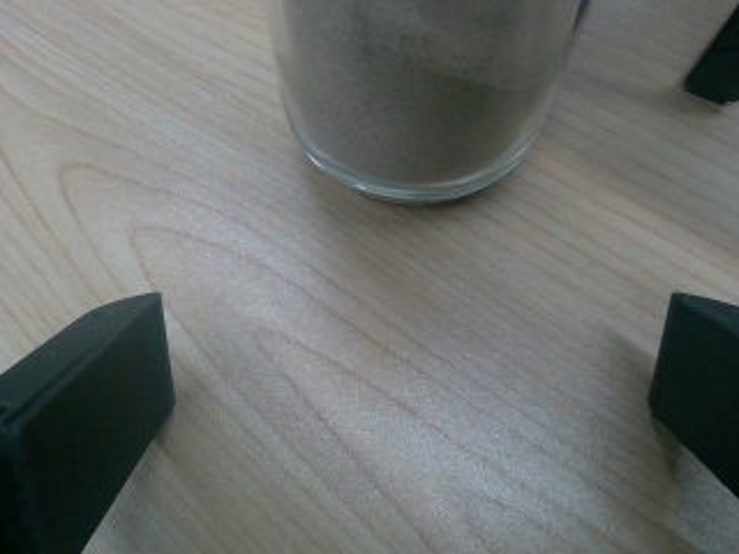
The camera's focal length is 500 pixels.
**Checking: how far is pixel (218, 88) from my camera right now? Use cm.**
9.7 cm from the camera.

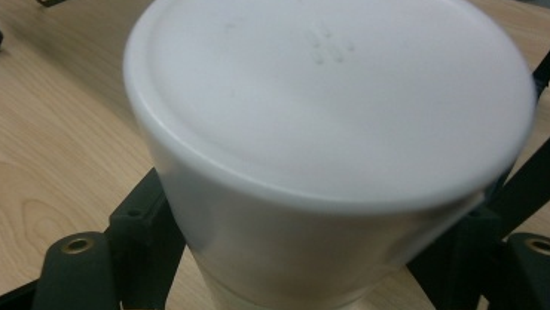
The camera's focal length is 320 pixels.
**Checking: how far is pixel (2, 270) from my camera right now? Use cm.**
12.1 cm from the camera.

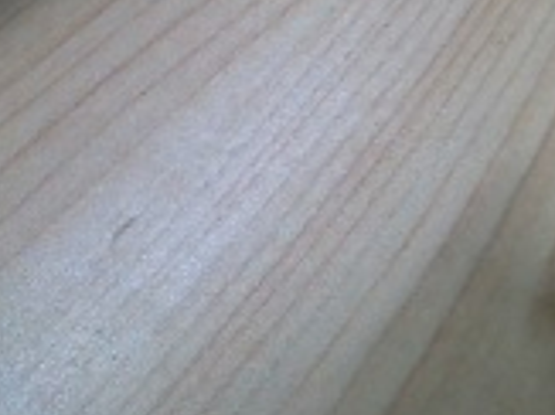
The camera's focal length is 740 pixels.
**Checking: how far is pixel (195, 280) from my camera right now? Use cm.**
11.8 cm from the camera.

